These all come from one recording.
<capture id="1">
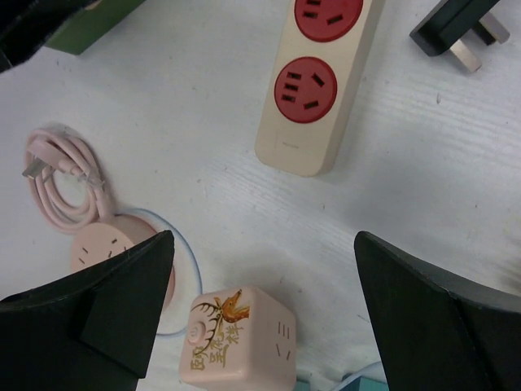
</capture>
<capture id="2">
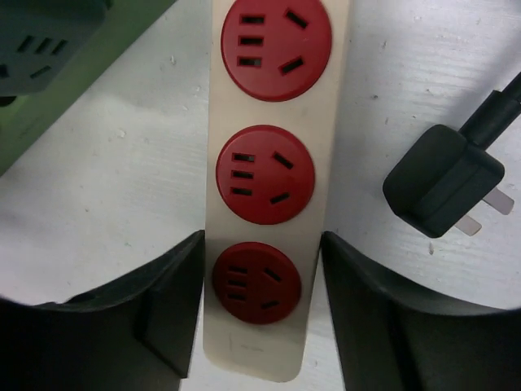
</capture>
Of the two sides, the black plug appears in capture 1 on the right.
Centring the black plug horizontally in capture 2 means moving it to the left.
